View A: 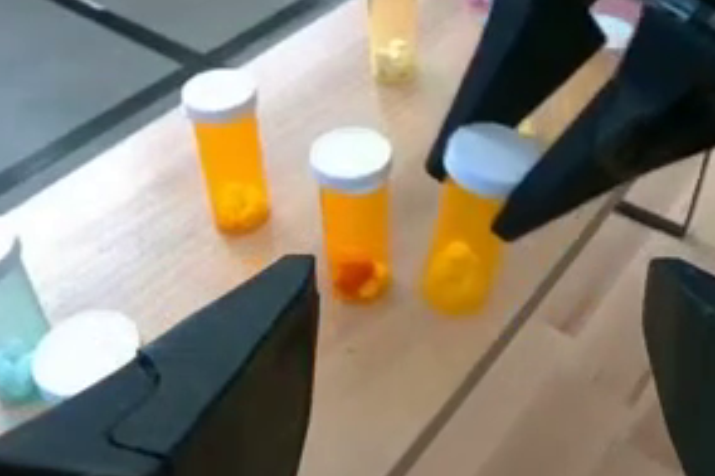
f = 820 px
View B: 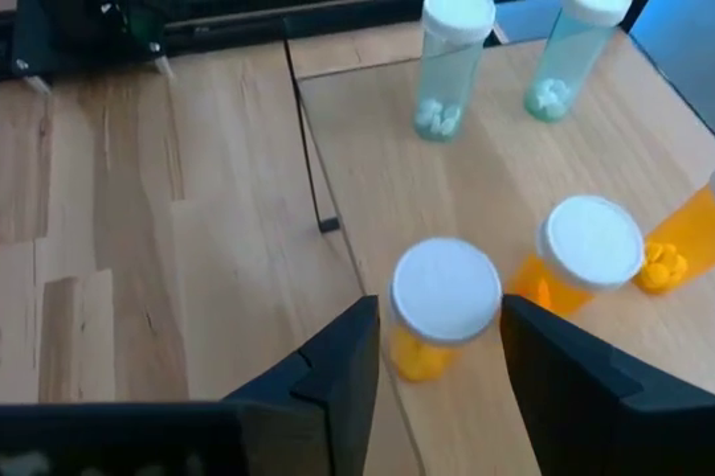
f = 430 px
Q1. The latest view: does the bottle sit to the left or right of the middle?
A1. right

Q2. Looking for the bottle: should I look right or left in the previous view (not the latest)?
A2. left

